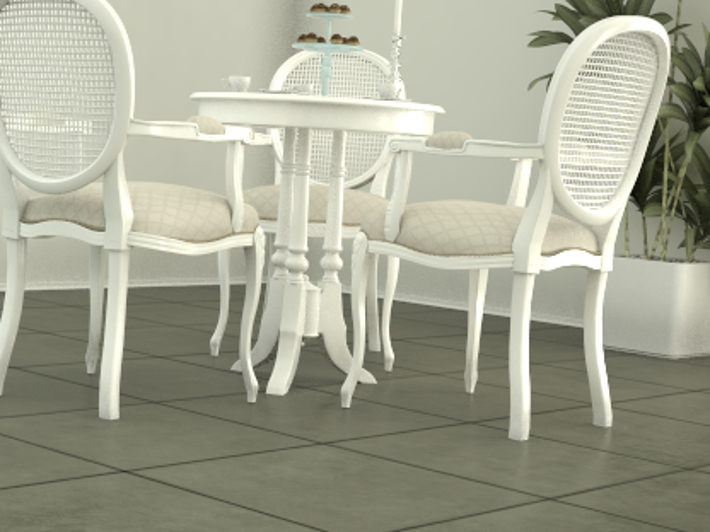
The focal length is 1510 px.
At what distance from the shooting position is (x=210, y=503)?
9.39ft

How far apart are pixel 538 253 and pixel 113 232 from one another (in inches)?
41.5

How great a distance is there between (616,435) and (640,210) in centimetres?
219

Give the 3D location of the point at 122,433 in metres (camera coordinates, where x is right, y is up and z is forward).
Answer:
(-0.54, -0.39, 3.47)

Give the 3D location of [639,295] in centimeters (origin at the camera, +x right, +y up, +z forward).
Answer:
(105, -11, 579)

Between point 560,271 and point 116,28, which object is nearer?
point 116,28

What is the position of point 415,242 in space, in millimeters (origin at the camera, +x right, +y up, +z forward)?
(153, 60, 3917)

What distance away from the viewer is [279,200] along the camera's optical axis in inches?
176

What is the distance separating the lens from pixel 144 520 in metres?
2.69

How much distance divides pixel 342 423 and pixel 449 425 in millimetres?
291

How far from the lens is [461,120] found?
276 inches

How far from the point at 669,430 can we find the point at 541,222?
2.42 ft

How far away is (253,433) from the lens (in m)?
3.60

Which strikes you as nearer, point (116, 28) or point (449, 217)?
point (116, 28)

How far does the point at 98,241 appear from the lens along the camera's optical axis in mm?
3661

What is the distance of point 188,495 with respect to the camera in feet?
9.57

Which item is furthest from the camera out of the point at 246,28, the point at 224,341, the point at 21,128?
the point at 246,28

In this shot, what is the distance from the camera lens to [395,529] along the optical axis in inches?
110

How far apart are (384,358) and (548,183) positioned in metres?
1.24

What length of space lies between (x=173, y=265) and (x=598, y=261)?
349 centimetres

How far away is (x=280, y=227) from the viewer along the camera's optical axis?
4.46 m

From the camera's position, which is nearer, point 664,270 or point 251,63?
point 664,270

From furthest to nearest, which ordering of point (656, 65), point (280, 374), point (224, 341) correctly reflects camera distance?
point (224, 341) > point (280, 374) > point (656, 65)
